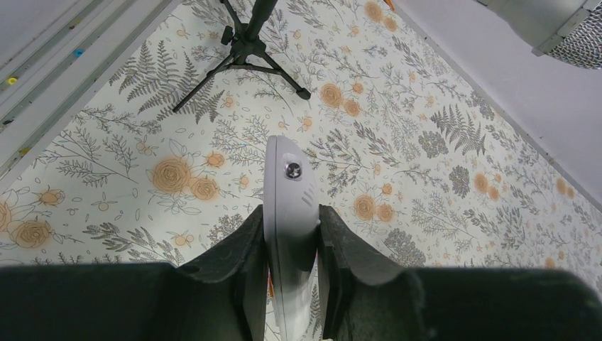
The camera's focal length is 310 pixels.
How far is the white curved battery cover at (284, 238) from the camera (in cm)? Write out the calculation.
Physical size ~ 1.9 cm
Edges: (265, 238), (315, 238)
Apparent size = 315 - 265 = 50 px
Depth = focal length * physical size / apparent size = 310 * 1.9 / 50 = 11.8 cm
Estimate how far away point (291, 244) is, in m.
0.110
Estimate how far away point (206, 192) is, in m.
0.378
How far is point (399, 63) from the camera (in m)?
0.558
